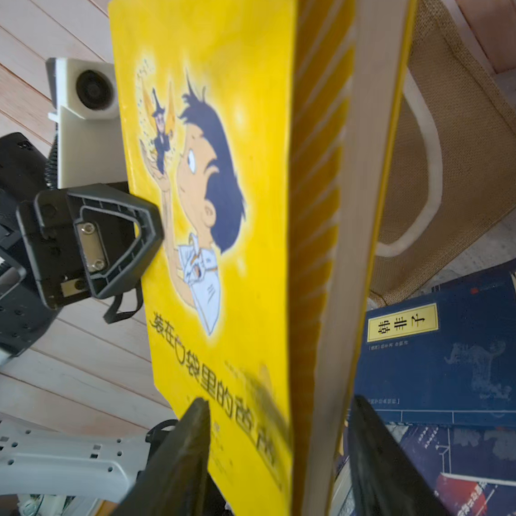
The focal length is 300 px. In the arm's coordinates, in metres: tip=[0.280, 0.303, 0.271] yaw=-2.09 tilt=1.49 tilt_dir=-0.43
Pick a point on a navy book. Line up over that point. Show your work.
Navy book: pixel (447, 365)
Going straight down, the gripper lands at: (283, 414)
Offset right in the picture ≈ -0.019 m (as if seen from straight overhead; perspective puts the point's pixel right of the landing spot)
Offset up in the picture ≈ 0.133 m
Picture right, in the arm's axes = (cos(yaw), sin(yaw)) = (cos(-2.09), sin(-2.09)) = (-0.496, -0.868)
Picture up, in the arm's axes = (-sin(yaw), cos(yaw)) = (0.868, -0.496)
Move = offset right · picture right + offset up · picture up = -0.019 · (-0.496, -0.868) + 0.133 · (0.868, -0.496) = (0.125, -0.049) m
Target = tip + move = (0.280, 0.303) + (0.125, -0.049) = (0.405, 0.254) m
Length of the move = √(0.125² + (-0.049)²) = 0.134 m
Lined up before moving (within 0.02 m)? 0.134 ≥ 0.02, so no
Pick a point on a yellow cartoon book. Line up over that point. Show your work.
Yellow cartoon book: pixel (260, 64)
Going straight down, the gripper lands at: (283, 414)
Offset right in the picture ≈ 0.063 m (as if seen from straight overhead; perspective puts the point's pixel left of the landing spot)
Offset up in the picture ≈ 0.027 m
Picture right, in the arm's axes = (cos(yaw), sin(yaw)) = (cos(-2.09), sin(-2.09)) = (-0.496, -0.868)
Picture up, in the arm's axes = (-sin(yaw), cos(yaw)) = (0.868, -0.496)
Move = offset right · picture right + offset up · picture up = 0.063 · (-0.496, -0.868) + 0.027 · (0.868, -0.496) = (-0.008, -0.068) m
Target = tip + move = (0.280, 0.303) + (-0.008, -0.068) = (0.272, 0.235) m
Length of the move = √((-0.008)² + (-0.068)²) = 0.068 m
Lined up before moving (within 0.02 m)? 0.068 ≥ 0.02, so no
